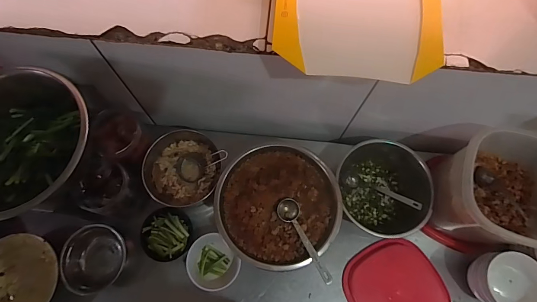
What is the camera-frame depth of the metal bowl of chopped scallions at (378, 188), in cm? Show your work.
Opposite edges: (384, 139), (384, 238)
Physical span parallel to the image plane ≈ 18.4 cm
Span in the image = 238 - 139 = 99 px
Focal length ≈ 330 px
Distance = focal length × physical span / span in the image = 330 × 18.4 / 99 = 61.3 cm
